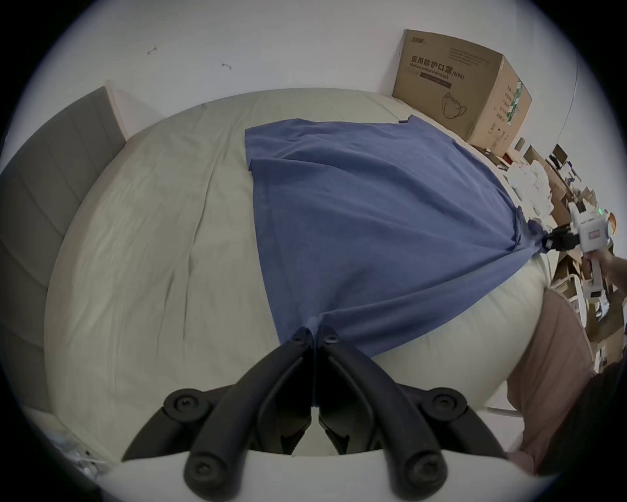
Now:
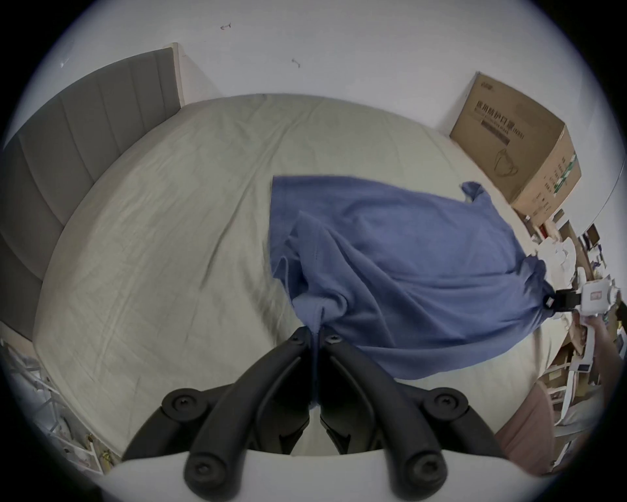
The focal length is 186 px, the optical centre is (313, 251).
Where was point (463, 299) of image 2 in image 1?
[443, 224]
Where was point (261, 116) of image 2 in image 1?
[206, 124]
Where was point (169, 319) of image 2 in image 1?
[166, 325]
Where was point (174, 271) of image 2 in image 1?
[159, 278]
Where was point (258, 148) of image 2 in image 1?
[210, 150]
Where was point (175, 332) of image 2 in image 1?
[174, 334]
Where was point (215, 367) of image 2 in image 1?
[221, 355]
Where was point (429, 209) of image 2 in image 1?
[384, 158]
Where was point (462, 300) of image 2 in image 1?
[442, 225]
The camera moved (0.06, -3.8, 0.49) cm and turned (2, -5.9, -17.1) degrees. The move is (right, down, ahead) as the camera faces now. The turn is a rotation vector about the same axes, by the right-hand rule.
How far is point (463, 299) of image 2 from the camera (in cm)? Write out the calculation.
Same point in image 1: (443, 224)
Lens distortion: too large to triangulate
Estimated depth ≈ 20.1 cm
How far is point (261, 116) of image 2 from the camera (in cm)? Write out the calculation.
Same point in image 1: (206, 124)
Lens distortion: too large to triangulate
Estimated depth ≈ 44.7 cm
